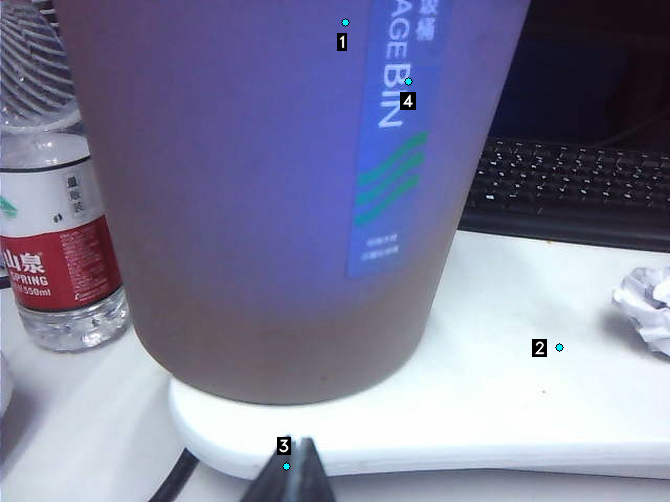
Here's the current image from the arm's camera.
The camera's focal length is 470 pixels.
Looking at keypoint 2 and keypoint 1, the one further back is keypoint 2.
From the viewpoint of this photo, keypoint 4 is 14.5 cm away.
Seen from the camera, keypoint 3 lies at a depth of 8.4 cm.
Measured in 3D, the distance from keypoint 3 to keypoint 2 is 23.5 cm.
